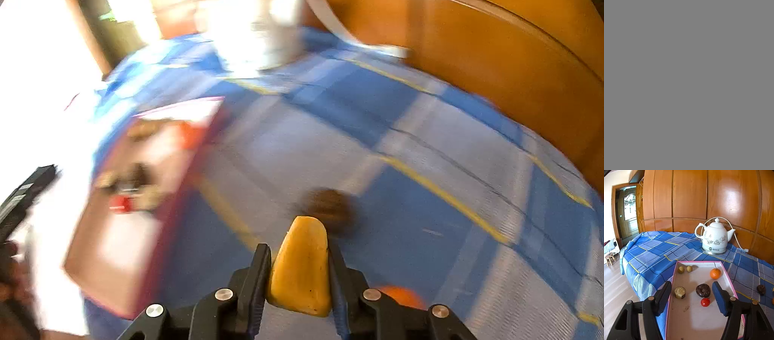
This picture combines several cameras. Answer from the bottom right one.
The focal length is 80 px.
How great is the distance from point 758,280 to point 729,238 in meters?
0.273

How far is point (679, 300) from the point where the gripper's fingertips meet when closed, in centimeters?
12.3

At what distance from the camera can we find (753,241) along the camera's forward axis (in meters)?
0.420

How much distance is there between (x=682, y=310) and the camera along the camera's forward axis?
0.587 ft

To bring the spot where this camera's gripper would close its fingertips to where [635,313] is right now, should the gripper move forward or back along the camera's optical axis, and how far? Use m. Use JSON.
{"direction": "back", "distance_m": 0.075}

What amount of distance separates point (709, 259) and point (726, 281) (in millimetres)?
159

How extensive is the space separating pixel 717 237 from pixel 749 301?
324 mm

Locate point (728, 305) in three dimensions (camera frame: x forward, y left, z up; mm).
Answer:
(61, -39, -49)

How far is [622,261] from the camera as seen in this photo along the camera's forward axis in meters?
0.438

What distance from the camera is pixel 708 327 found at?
13.2cm

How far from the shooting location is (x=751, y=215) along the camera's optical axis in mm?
361

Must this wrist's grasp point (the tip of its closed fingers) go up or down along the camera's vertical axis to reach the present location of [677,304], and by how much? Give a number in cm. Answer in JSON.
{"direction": "down", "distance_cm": 9.5}

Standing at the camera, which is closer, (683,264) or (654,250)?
(683,264)

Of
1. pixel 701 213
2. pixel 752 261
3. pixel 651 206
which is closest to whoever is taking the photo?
pixel 752 261

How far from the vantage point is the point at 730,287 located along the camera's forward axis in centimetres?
21.9

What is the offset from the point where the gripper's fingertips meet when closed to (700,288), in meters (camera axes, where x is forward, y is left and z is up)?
(0.091, -0.029, -0.053)

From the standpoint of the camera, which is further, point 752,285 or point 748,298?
point 752,285

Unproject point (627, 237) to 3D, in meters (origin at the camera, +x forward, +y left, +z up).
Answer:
(3.009, 2.977, 0.892)

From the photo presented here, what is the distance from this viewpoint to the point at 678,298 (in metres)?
0.212

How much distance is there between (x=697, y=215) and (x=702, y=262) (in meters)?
0.460

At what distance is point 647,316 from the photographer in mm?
44

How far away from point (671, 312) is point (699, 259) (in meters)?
0.270

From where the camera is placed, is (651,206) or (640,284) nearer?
(640,284)

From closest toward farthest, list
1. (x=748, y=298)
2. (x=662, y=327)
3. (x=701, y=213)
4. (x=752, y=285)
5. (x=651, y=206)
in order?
(x=662, y=327)
(x=748, y=298)
(x=752, y=285)
(x=701, y=213)
(x=651, y=206)

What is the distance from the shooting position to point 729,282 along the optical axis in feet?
0.747

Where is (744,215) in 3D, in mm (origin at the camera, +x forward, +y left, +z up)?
(392, -362, 275)
